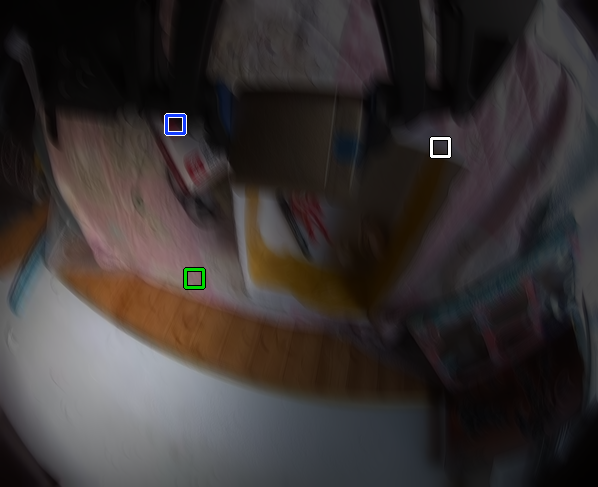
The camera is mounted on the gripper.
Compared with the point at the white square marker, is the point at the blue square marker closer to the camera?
yes
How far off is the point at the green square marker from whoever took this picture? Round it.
64 cm
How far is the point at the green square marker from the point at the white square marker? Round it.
68 cm
